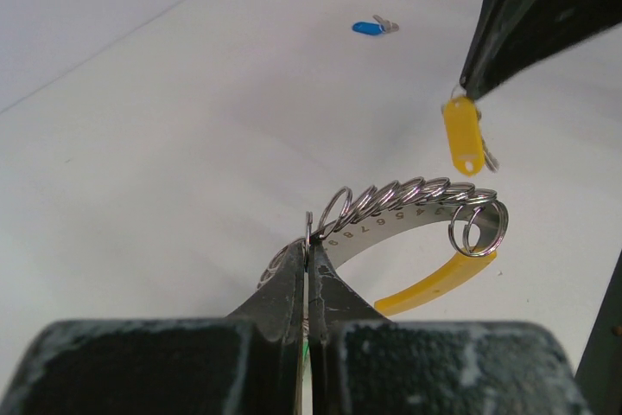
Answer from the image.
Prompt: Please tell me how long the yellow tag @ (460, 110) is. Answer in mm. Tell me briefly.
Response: close to 50 millimetres

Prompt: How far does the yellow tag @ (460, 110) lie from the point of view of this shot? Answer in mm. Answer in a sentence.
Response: I'd say 220 millimetres.

